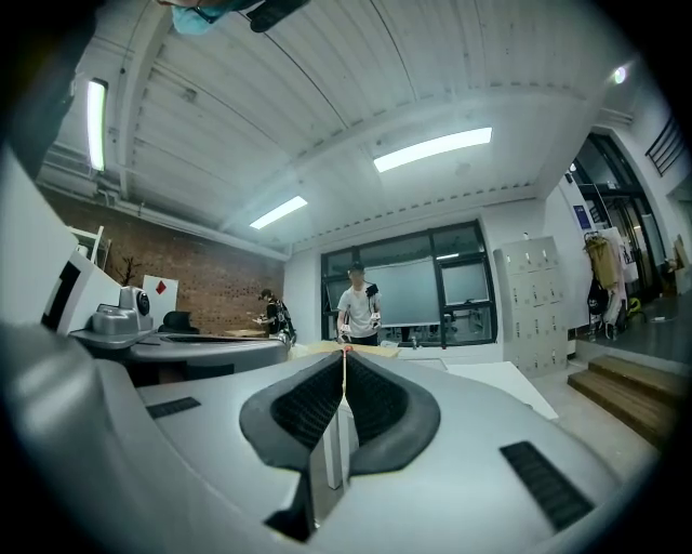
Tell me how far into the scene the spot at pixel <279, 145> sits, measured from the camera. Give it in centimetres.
146.4 centimetres

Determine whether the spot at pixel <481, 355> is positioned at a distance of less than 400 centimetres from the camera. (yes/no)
yes

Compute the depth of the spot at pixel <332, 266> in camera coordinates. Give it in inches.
157.2 inches

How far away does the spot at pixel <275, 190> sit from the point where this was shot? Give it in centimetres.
191.5 centimetres

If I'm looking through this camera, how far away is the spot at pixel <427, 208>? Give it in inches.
103.0 inches

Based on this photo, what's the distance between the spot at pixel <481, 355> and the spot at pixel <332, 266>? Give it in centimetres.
345.2 centimetres

